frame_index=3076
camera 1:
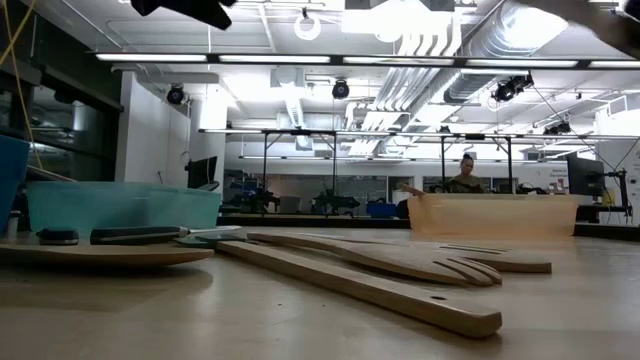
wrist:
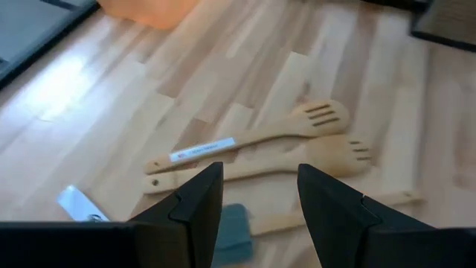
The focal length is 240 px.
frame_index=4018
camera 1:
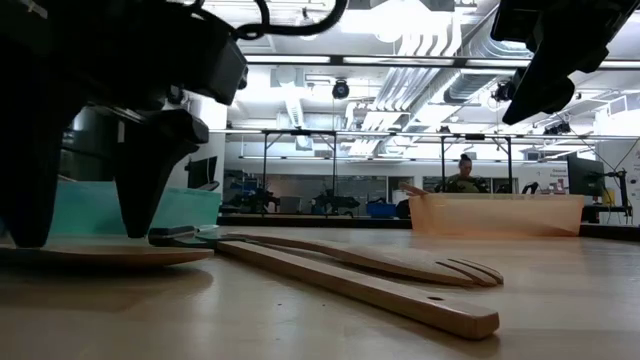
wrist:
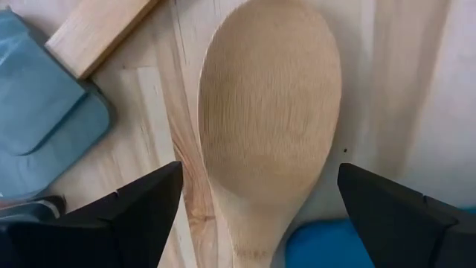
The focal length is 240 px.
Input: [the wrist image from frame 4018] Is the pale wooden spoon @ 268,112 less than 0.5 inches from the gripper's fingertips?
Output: No
